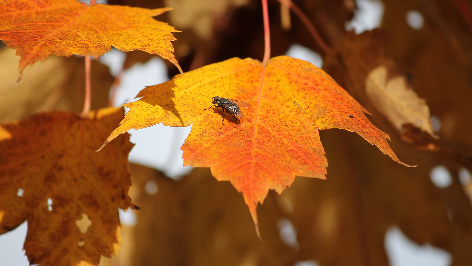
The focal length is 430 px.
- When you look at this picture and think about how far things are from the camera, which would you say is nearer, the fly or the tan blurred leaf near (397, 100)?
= fly
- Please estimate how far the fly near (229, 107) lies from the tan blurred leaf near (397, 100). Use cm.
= 5.0
